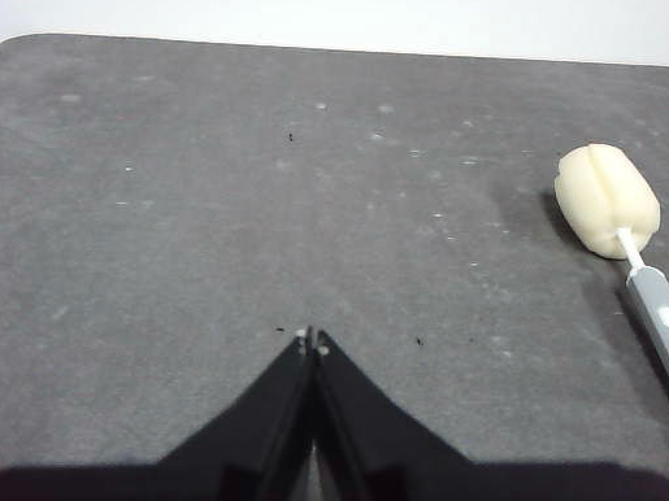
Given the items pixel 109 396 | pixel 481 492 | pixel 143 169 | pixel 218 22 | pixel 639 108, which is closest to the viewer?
pixel 481 492

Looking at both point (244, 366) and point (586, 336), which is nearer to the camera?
point (244, 366)

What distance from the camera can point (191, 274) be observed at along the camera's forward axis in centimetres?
34.1

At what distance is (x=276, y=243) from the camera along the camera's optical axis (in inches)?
14.76

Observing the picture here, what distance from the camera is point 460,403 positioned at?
10.97 inches

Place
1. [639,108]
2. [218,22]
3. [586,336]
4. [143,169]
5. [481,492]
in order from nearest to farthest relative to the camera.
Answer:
[481,492]
[586,336]
[143,169]
[639,108]
[218,22]

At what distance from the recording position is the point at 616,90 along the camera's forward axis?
685 mm

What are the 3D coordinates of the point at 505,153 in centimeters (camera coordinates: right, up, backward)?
(14.9, 8.5, -51.8)

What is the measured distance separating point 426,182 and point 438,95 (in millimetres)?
206

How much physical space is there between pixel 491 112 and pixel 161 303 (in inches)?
16.32

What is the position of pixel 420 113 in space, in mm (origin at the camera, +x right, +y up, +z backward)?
(85, 136, -584)

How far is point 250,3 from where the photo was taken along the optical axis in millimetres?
704

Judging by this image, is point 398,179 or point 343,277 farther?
point 398,179

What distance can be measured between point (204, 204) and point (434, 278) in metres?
0.17

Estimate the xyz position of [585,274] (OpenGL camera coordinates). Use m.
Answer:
(0.156, -0.015, -0.375)

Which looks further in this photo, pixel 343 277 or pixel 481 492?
pixel 343 277

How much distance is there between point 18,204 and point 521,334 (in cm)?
32.9

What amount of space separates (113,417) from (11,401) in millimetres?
47

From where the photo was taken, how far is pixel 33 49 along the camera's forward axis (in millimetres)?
667

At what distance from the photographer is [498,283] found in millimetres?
358

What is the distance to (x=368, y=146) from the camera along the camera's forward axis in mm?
512

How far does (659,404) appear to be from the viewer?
0.29 m

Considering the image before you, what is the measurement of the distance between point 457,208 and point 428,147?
0.11 metres
